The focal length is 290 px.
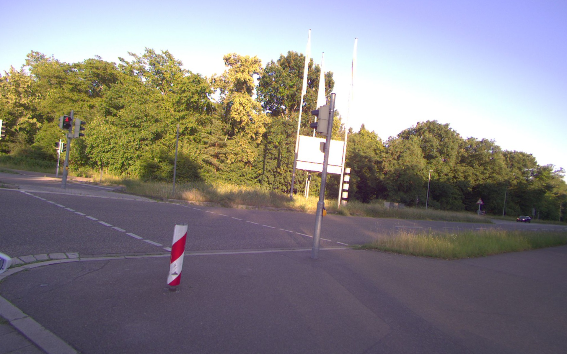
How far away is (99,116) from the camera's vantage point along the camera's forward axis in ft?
115

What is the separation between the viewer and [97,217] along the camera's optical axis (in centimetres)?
777

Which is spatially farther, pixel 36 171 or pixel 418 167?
pixel 418 167

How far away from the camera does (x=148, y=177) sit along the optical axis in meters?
33.9

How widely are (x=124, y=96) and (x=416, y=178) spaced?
5256 centimetres

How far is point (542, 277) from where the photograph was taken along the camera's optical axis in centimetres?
697

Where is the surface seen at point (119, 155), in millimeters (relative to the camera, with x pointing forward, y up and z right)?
(32703, 3160, -18558)

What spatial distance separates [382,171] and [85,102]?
58.9 metres

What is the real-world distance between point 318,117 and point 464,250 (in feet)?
20.1

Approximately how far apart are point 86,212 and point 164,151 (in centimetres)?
3018

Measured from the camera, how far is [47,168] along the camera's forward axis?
3232cm

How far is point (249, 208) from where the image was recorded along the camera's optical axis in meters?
14.9

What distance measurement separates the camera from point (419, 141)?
68356mm

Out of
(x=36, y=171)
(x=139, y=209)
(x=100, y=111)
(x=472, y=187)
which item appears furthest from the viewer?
(x=472, y=187)

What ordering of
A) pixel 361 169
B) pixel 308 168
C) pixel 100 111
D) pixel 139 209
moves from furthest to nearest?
1. pixel 361 169
2. pixel 100 111
3. pixel 308 168
4. pixel 139 209

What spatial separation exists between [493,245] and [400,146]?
53854 millimetres

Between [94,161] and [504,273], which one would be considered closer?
[504,273]

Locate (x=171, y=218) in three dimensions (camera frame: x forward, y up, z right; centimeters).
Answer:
(928, -102, -360)

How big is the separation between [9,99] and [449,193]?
82400 mm

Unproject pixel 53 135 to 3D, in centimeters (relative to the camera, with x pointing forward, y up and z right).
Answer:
(3468, 564, -2759)

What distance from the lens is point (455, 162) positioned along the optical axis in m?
76.9

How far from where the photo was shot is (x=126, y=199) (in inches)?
492

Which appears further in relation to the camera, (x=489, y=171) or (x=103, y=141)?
(x=489, y=171)
